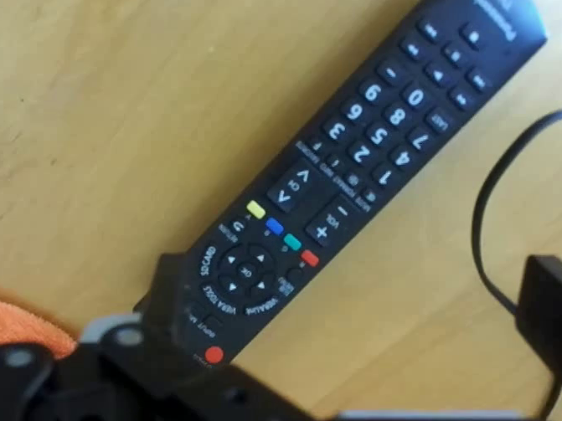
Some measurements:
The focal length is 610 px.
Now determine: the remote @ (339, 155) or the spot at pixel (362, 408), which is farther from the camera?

spot at pixel (362, 408)

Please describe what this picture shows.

The picture shows a black remote control lying on a light wooden surface, with a black cable to the right, a piece of orange fabric at the left edge, and dark gripper parts at the bottom.

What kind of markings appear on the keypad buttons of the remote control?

White numerals

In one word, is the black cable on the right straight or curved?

Curved

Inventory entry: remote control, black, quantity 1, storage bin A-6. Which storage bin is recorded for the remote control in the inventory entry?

The recorded storage bin is A-6.

